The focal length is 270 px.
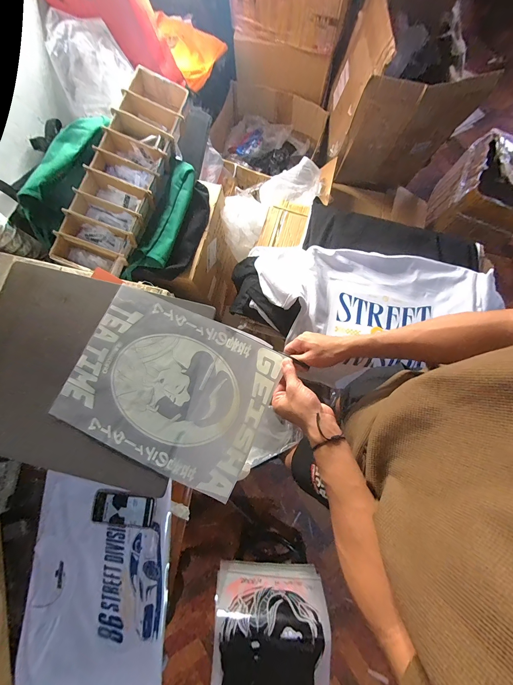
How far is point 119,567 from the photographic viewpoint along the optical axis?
0.716m

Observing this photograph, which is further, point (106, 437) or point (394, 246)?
point (394, 246)

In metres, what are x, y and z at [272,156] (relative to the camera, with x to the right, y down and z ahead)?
(0.081, -0.925, 1.335)

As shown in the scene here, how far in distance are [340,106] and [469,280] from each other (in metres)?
0.994

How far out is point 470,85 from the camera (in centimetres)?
85.6

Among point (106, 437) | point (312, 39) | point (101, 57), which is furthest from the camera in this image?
point (312, 39)

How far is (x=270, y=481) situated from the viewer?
134.8 centimetres

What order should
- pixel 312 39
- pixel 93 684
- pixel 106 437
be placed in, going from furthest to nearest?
pixel 312 39
pixel 93 684
pixel 106 437

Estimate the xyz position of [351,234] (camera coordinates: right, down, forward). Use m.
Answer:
(0.336, -0.382, 0.954)

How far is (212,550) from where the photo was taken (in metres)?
1.246

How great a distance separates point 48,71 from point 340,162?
1094mm

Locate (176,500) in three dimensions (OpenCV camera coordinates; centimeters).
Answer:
(-22.6, 44.3, 75.4)

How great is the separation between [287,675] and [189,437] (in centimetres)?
77.2

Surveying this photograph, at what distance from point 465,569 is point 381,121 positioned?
1.281 m

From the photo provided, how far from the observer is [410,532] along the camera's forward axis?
0.931 feet

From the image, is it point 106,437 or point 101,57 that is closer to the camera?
point 106,437

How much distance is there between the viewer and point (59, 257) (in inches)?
28.06

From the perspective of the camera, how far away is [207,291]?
102.0cm

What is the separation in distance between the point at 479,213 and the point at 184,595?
7.024 feet

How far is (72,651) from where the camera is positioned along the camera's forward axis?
658 millimetres

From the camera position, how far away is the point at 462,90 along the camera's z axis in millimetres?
871

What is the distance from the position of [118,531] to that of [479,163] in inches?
77.61

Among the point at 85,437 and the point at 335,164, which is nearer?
the point at 85,437
